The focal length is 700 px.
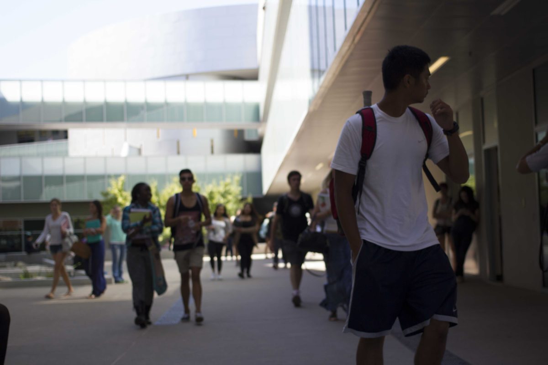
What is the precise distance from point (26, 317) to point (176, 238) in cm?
290

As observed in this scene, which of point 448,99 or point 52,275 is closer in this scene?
point 448,99

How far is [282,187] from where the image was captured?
40750 mm

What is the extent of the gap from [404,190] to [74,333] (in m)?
5.86

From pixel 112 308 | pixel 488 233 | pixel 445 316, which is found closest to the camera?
pixel 445 316

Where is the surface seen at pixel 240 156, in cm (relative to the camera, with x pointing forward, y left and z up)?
(4772, 228, 178)

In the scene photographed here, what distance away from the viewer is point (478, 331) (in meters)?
7.25

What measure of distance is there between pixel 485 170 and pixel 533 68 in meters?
2.67

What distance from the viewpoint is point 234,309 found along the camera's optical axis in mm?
10180

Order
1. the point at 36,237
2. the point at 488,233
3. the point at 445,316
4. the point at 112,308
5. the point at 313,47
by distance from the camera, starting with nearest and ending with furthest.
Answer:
the point at 445,316
the point at 112,308
the point at 488,233
the point at 313,47
the point at 36,237

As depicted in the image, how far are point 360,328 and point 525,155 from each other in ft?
8.53

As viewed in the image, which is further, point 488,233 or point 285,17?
point 285,17

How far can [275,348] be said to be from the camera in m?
6.74

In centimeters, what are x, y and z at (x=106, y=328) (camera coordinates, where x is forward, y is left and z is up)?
(856, 204, -178)

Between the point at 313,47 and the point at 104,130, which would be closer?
the point at 313,47

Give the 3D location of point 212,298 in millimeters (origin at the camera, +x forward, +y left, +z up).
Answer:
(11797, 1037, -1948)

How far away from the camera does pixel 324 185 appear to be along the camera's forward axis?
8.81m

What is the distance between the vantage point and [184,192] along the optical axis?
354 inches

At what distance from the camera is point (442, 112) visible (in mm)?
3496

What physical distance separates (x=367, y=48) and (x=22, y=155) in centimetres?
4134

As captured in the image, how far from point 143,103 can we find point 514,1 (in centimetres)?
3858

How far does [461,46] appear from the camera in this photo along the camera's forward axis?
9711 mm

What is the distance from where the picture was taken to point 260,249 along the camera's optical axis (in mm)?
34469
